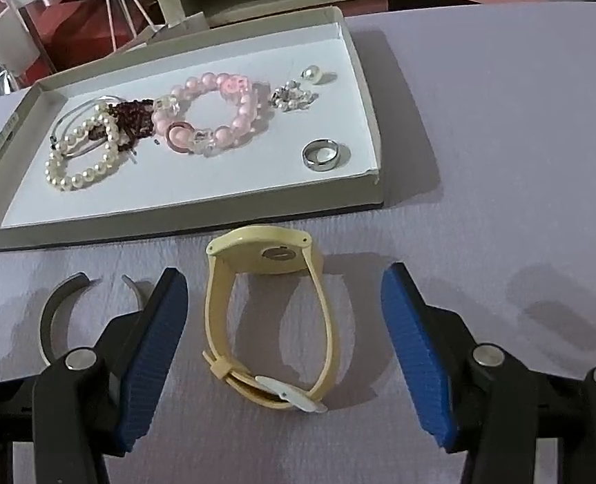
Camera distance of the shallow grey tray at pixel (162, 228)? In cm, please.
=> 22.0
What is the depth value of the yellow watch at pixel (273, 254)? In cm, please.
=> 18.1
Which is at a greater distance from the camera, point (291, 429) or point (288, 269)?
=> point (288, 269)
I'd like the distance from the camera to point (265, 253). In cm, please.
=> 18.1
Tell me the distance from the viewpoint to point (505, 438). In cm, please.
=> 6.0
What distance is there between point (291, 429) and the shallow grey tray at pixel (162, 228)? In cm, please.
=> 12.3
Check whether point (431, 54) lies at a greater depth than point (479, 330). (Y/N)
=> Y
what depth is point (450, 386) at
In cm, please.
=> 7.6
